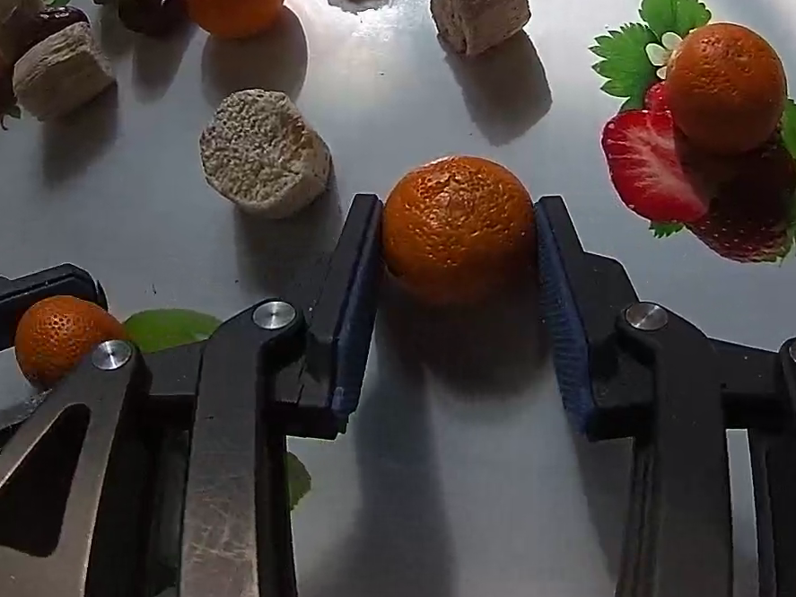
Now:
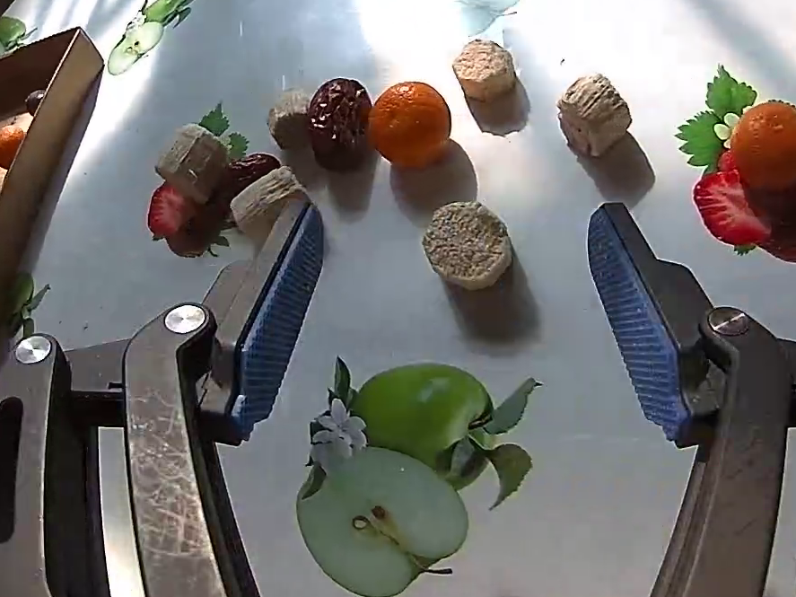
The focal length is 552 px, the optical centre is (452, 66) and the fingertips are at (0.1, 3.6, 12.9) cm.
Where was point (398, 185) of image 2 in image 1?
[210, 61]
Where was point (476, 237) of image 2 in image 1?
[269, 143]
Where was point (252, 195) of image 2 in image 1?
[36, 54]
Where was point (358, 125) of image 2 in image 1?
out of view
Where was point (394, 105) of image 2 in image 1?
out of view
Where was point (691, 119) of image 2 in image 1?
[615, 30]
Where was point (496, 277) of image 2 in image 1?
[295, 208]
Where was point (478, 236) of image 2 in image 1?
[272, 143]
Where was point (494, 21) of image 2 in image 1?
out of view
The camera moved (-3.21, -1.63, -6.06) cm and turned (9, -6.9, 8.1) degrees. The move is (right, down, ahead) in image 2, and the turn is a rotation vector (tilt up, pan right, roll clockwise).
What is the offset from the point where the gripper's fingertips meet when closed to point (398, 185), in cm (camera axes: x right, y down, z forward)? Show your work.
Match in image 1: (210, 61)
Lens distortion: too large to triangulate
Estimated depth ≈ 23.3 cm
Right of the camera = (x − centre x) × depth / focal length = (398 − 452) × 23.3 / 552 = -2.3 cm
Down from the camera = (y − centre y) × depth / focal length = (185 − 66) × 23.3 / 552 = 5.0 cm
From the fingertips = (right, down, depth) − fingertips = (-2.3, 5.0, 23.3) − (0.1, 3.6, 12.9) = (-2.4, 1.4, 10.4) cm
If I closed now, would that point be between the fingertips? no
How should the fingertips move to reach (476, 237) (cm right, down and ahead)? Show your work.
Match in image 1: (269, 143)
Lens distortion: small
With the camera's turn undone = (269, 143) rotated by (-9, 6.9, -8.1) degrees = (353, 251)
Shift in x = 353 − 476 = -123 px
Pixels from centre = 353 − 452 = -99 px
Depth = (focal length × move right − pixels from centre × move ahead) / shift = (552 × (-3.21) − (-99) × (-6.06)) / (-123) = (-1771.92 − 599.94) / (-123) = -2371.86 / (-123) = 19.3 cm
Right of the camera ≈ 0.9 cm
Down from the camera ≈ 6.2 cm
From the fingertips = (right, down, depth) − fingertips = (0.9, 6.2, 19.3) − (0.1, 3.6, 12.9) = (0.8, 2.6, 6.4) cm
If I closed now, would that point be between the fingertips? no
